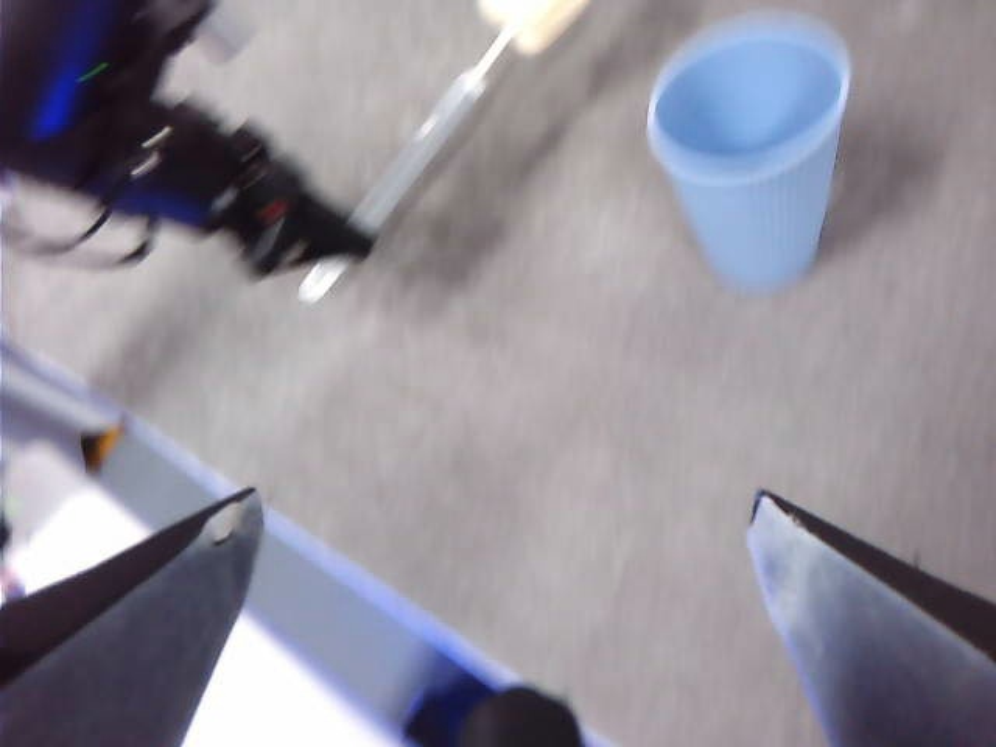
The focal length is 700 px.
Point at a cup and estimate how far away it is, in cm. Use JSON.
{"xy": [749, 101], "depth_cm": 33.6}
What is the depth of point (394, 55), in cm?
60.1
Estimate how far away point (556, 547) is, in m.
0.35
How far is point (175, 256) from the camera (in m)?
0.59
